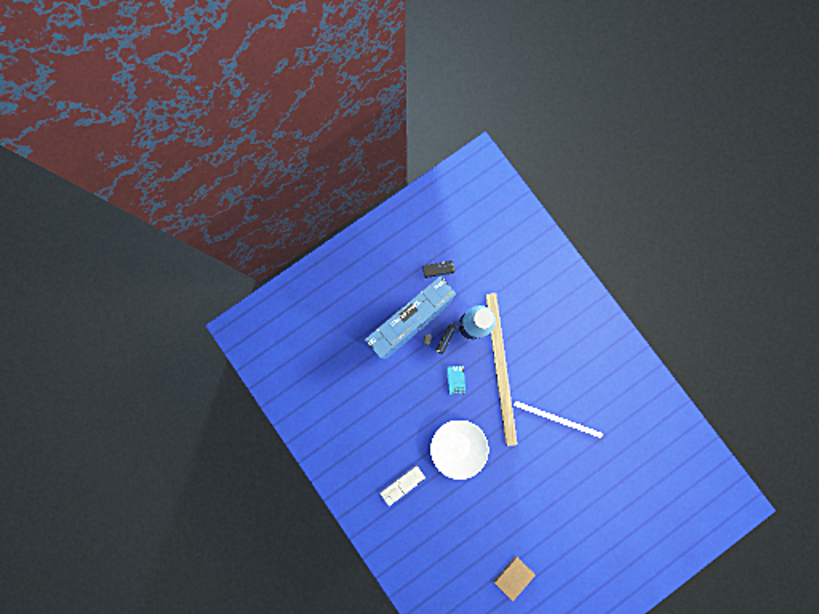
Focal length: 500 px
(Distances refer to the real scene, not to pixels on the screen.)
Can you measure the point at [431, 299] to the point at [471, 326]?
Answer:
10.6 cm
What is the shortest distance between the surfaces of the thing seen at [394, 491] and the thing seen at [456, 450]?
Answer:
3.6 cm
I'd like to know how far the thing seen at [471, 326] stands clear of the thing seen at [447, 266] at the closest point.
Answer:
7.9 cm
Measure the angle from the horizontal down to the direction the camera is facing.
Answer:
84 deg
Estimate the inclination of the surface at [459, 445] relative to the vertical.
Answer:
89 deg
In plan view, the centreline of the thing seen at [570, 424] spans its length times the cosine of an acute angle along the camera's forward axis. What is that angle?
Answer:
70 deg
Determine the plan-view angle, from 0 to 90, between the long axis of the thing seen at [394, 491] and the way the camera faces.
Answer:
54 deg
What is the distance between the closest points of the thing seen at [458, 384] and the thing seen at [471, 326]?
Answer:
5.0 cm
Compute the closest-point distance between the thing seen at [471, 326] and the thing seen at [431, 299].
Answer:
3.1 cm
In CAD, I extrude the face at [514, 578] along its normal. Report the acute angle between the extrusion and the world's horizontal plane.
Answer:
89 deg
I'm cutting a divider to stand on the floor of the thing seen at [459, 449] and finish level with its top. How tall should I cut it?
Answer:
3.3 cm
